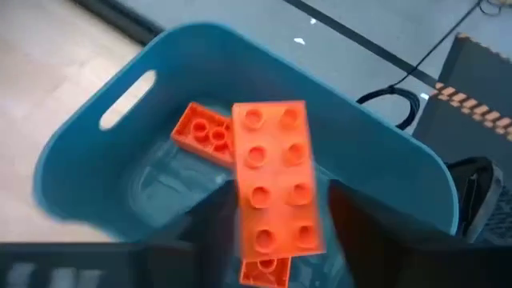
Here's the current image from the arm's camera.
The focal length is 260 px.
> How far away from the fingertips is the orange block near (280, 223)?
0.6 inches.
